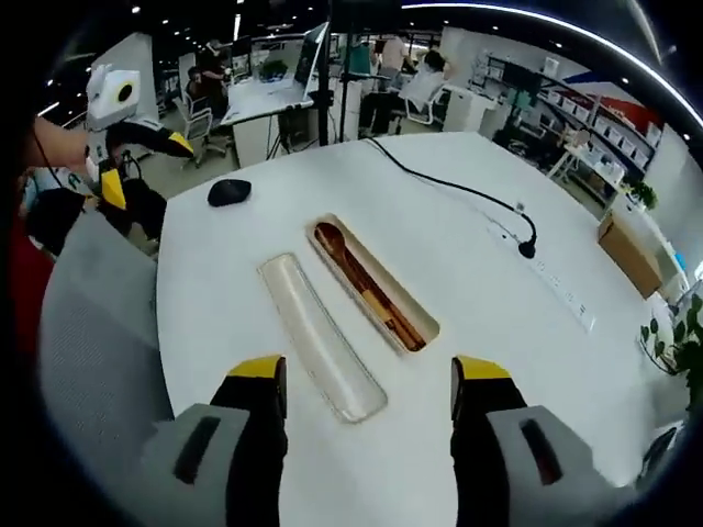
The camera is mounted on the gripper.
further back: the open beige cutlery case near (x=375, y=286) or the white table near (x=460, y=240) = white table
estimated depth of the brown wooden spoon near (x=334, y=245) (millimetres) = 322
lens-to-pixel (x=189, y=320) distance (millimetres) = 239
dist the black mouse near (x=229, y=192) to the black plug near (x=528, y=247) (millimetres) = 583
